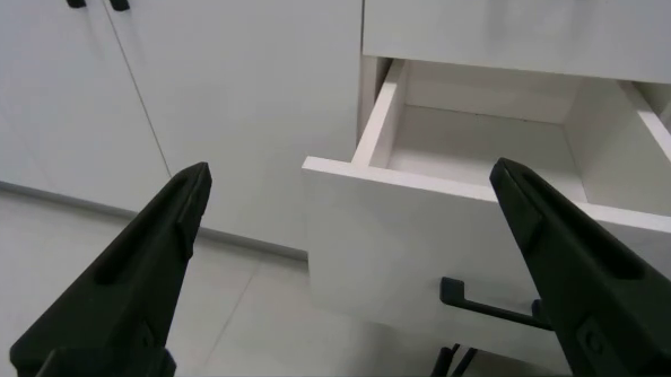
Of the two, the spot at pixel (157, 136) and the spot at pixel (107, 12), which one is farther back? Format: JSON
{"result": "spot at pixel (157, 136)"}
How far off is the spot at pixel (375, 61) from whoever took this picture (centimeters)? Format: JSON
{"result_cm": 47.9}
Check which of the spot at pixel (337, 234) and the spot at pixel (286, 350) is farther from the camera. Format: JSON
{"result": "spot at pixel (286, 350)"}
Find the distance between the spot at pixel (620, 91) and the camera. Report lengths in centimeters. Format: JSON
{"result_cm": 48.3}
